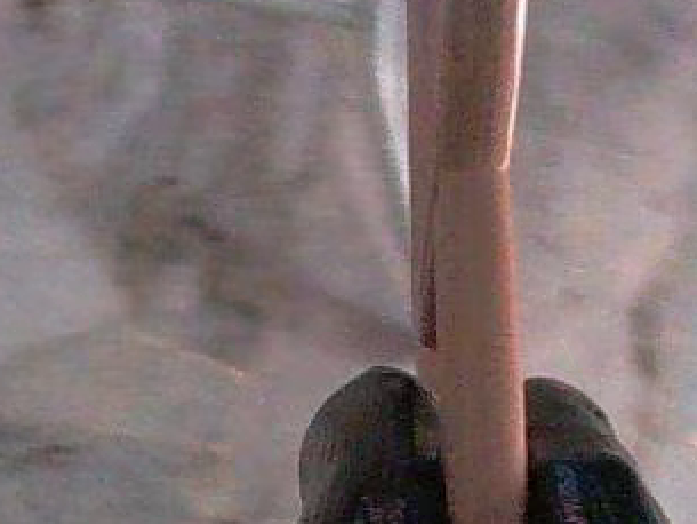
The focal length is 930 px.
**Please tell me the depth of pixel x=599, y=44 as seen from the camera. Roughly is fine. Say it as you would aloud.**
Eight hundred thirty-five millimetres.

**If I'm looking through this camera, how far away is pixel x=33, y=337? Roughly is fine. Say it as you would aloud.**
Six hundred eighty-eight millimetres.

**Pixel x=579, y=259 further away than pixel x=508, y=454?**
Yes.

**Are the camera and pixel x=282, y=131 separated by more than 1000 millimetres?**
No.

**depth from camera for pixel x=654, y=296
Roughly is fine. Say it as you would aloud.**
Seven hundred sixty-one millimetres.

